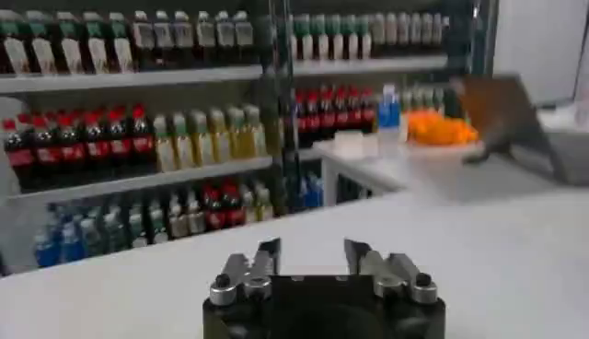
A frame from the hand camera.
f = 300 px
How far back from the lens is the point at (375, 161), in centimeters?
I'd estimate 86.5cm.
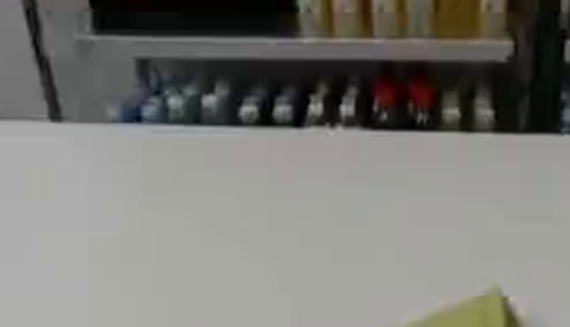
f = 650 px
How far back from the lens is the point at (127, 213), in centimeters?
I'd estimate 51.2cm.
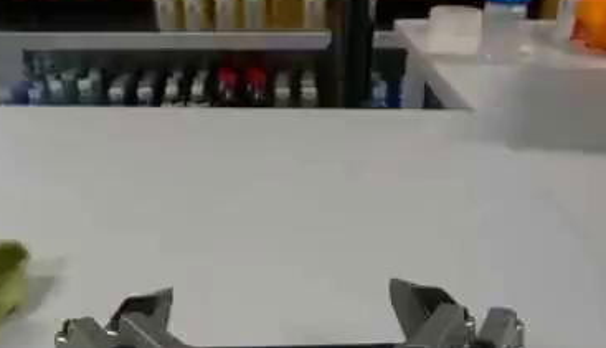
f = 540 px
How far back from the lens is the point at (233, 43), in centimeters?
I'd estimate 130.0cm.
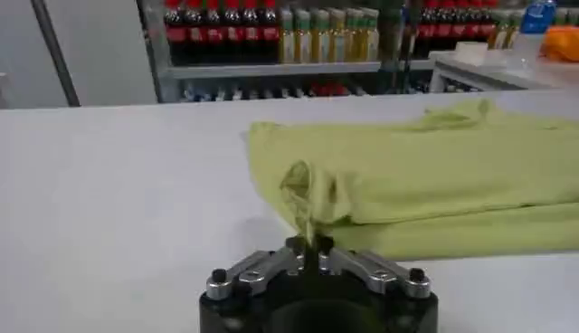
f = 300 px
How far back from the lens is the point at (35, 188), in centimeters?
I'd estimate 31.3cm.
